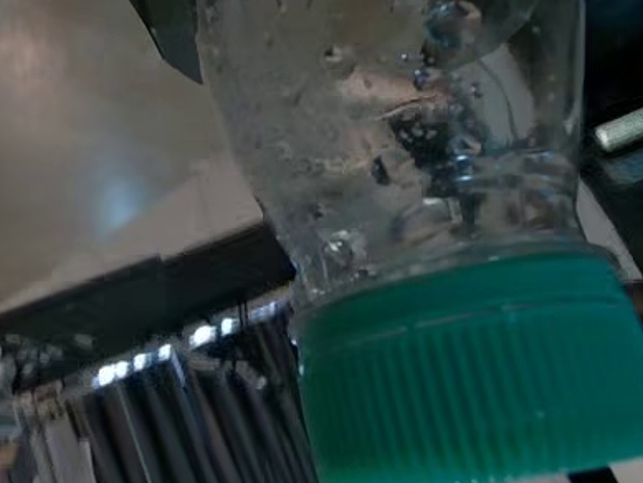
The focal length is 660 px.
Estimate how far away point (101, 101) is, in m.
0.387
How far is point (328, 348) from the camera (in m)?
0.066
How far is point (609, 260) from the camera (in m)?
0.067
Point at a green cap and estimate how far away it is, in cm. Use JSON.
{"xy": [503, 371], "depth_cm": 5.8}
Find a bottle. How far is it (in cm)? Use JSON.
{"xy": [419, 315], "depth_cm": 6.2}
